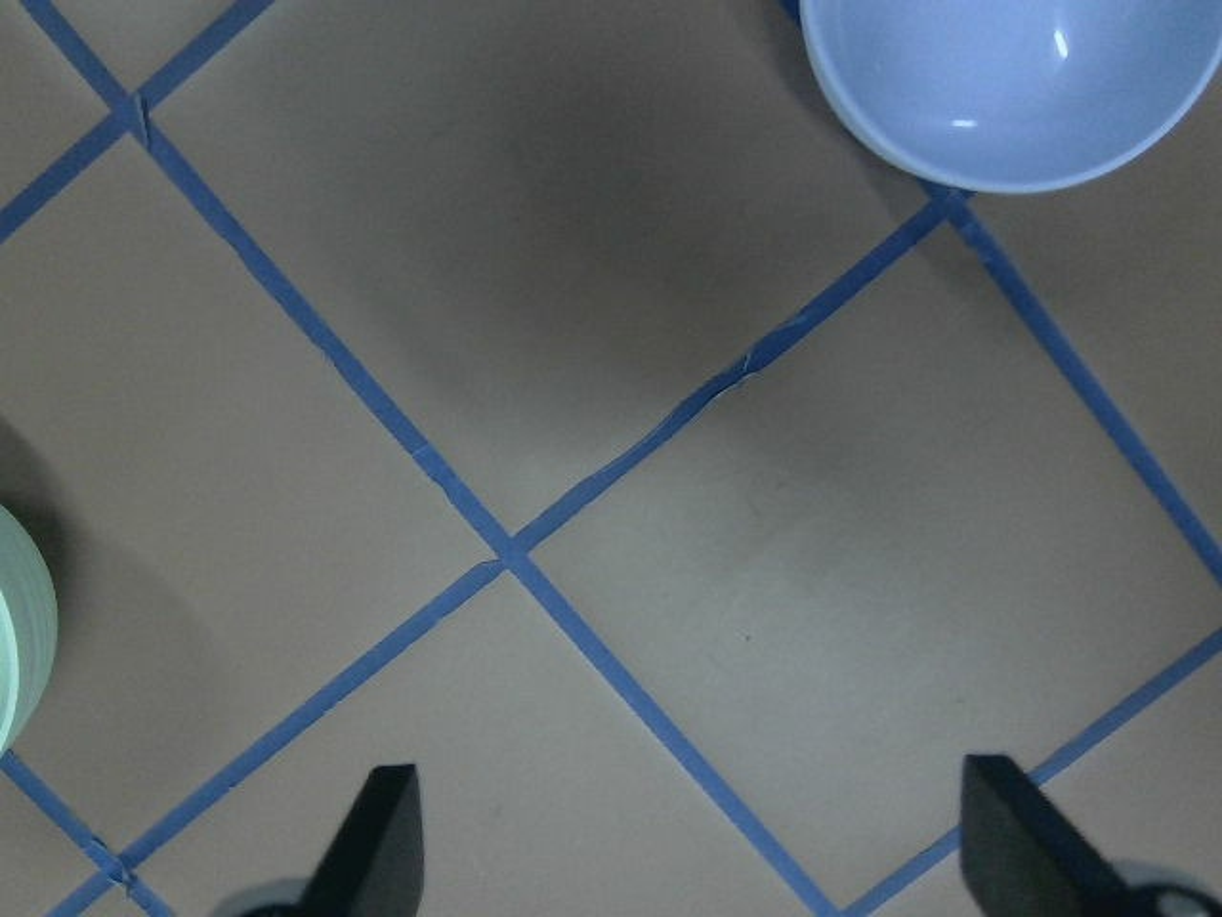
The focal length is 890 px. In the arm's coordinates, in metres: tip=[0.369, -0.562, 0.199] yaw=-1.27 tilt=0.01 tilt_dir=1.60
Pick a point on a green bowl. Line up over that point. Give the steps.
Green bowl: at (27, 593)
Where the gripper would land: (655, 548)
Offset right in the picture: about -0.249 m
Offset up in the picture: about -0.010 m
Picture right, in the arm's axes = (cos(yaw), sin(yaw)) = (cos(-1.27), sin(-1.27)) = (0.296, -0.955)
Picture up, in the arm's axes = (-sin(yaw), cos(yaw)) = (0.955, 0.296)
Move = offset right * picture right + offset up * picture up = -0.249 * (0.296, -0.955) + (-0.010) * (0.955, 0.296) = (-0.083, 0.235) m
Goal = tip + move = (0.369, -0.562) + (-0.083, 0.235) = (0.286, -0.327) m
Length of the move = sqrt((-0.083)^2 + 0.235^2) = 0.249 m
Already lined up (within 0.02 m)? 0.249 >= 0.02, so no
